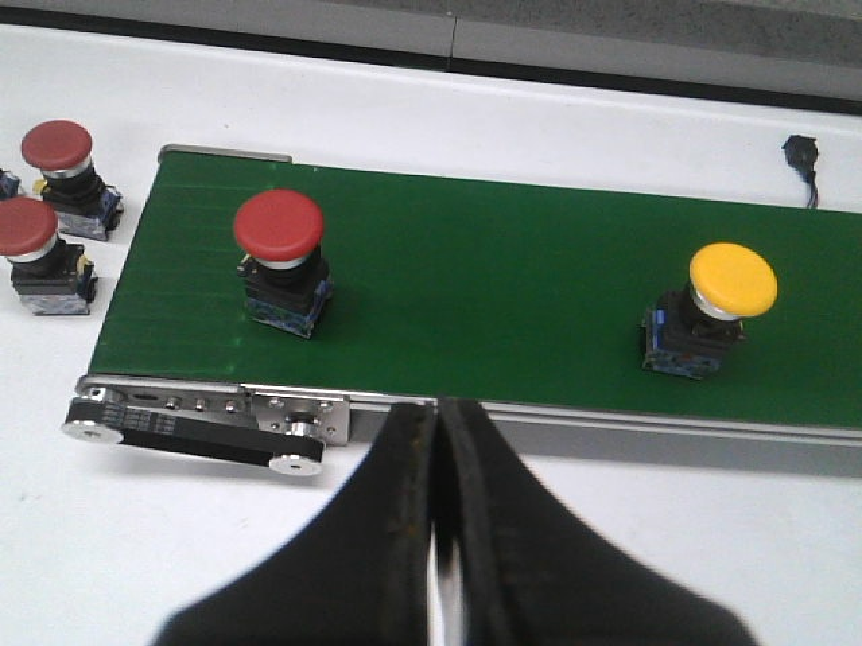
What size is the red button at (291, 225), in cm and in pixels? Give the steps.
True span ≈ 3.8 cm
Endpoints: (235, 225), (322, 225)
Apparent span = 322 − 235 = 87 px
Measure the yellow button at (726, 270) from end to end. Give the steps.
True span ≈ 3.8 cm
Endpoints: (704, 248), (765, 310)
Apparent span = √((765 − 704)² + (310 − 248)²) = 87 px
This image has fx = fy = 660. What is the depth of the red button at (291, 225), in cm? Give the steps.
Depth = focal length × true span ÷ apparent span = 660 × 3.8 ÷ 87 = 28.8 cm
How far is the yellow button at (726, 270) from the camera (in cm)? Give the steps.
Depth = focal length × true span ÷ apparent span = 660 × 3.8 ÷ 87 = 28.8 cm
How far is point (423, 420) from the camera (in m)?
0.11
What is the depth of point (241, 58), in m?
0.55
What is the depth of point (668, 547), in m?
0.37
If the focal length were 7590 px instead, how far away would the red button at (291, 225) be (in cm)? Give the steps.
Depth = focal length × true span ÷ apparent span = 7590 × 3.8 ÷ 87 = 331.5 cm
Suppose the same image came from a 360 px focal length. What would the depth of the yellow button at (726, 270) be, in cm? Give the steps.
Depth = focal length × true span ÷ apparent span = 360 × 3.8 ÷ 87 = 15.7 cm
